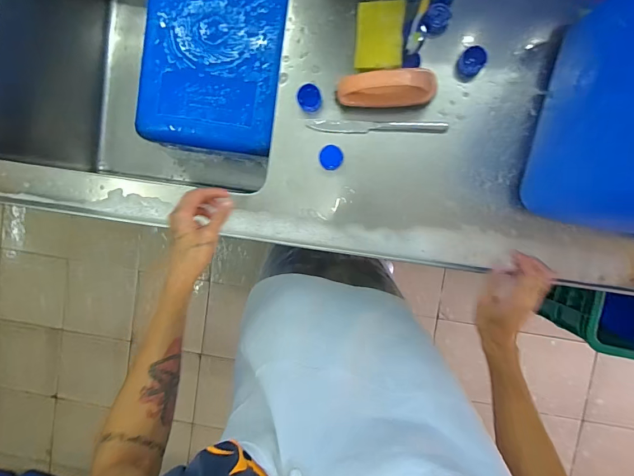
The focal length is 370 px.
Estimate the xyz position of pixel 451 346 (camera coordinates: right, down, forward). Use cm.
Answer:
(48.8, 39.4, 136.5)

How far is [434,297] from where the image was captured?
138.9 centimetres

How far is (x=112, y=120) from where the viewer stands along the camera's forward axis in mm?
901

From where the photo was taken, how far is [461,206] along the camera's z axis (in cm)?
61.1

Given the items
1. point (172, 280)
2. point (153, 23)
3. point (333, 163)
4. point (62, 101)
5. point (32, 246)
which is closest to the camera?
point (172, 280)

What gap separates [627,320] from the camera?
717mm

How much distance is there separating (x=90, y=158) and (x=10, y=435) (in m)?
1.408

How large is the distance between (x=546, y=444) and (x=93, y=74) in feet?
3.714

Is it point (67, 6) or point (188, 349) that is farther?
point (188, 349)

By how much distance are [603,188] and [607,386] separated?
4.118ft

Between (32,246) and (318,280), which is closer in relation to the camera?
(318,280)

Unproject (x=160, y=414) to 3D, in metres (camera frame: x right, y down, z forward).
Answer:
(-0.174, 0.195, 0.415)

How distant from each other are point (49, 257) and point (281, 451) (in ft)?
4.941

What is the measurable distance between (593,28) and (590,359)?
1263 millimetres

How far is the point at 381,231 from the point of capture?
2.061 ft

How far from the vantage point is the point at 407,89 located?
0.556 meters

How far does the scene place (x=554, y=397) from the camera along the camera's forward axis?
1.414 meters

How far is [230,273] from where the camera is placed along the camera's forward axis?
4.697ft

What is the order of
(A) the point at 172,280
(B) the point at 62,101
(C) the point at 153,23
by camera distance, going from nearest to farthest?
(A) the point at 172,280, (C) the point at 153,23, (B) the point at 62,101

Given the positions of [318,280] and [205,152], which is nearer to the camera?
[318,280]

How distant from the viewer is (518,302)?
510 mm

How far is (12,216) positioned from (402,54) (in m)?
1.662

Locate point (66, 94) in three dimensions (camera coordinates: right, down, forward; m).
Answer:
(-0.561, -0.321, 0.837)
